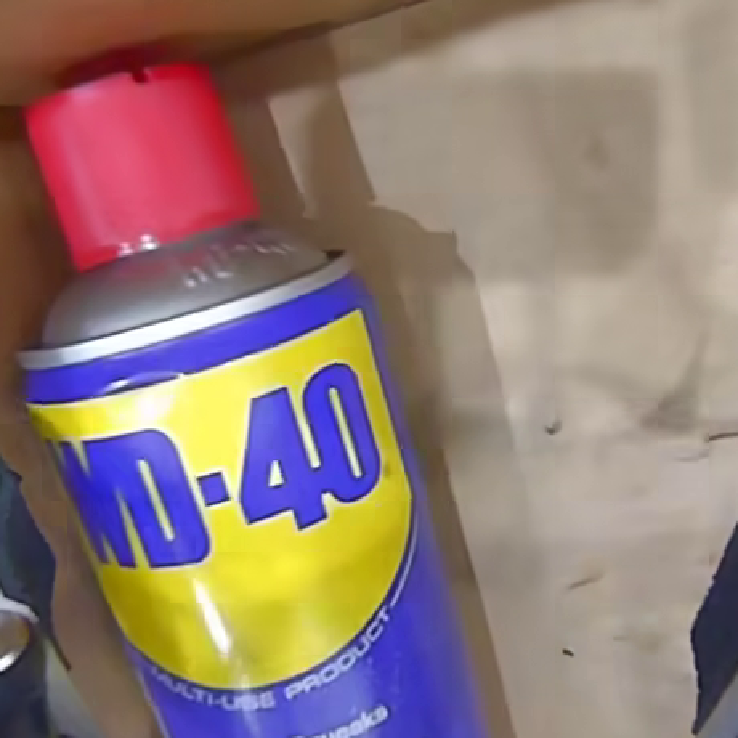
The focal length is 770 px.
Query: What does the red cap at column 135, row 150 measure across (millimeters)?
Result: About 30 mm, judging by the image.
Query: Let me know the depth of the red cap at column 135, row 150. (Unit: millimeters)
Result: Estimated at 119 mm.
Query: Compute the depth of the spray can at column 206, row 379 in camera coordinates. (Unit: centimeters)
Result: The depth is 11.2 cm.
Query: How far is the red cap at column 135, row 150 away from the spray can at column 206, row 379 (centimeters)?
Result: Around 3.9 cm.
